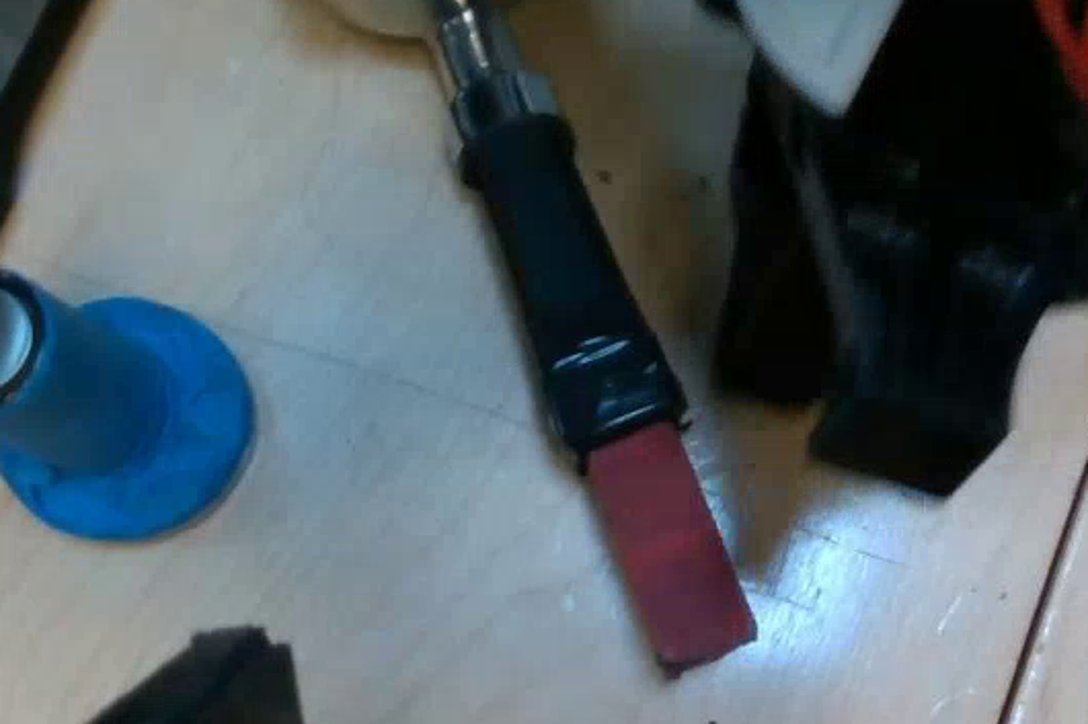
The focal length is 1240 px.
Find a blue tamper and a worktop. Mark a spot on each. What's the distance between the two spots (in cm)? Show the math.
Blue tamper: pixel (113, 409), depth ≈ 22.7 cm
Worktop: pixel (308, 214), depth ≈ 27.9 cm
Difference in the image plane ≈ 4.9 cm
Depth difference = 27.9 − 22.7 = 5.2 cm
Straight-line distance = √(difference in the image plane² + depth difference²) = √(4.9² + 5.2²) = 7.1 cm
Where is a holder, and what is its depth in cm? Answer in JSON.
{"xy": [483, 60], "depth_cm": 26.9}
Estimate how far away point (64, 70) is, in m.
0.283
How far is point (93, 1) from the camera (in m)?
0.287
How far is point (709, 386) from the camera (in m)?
0.273
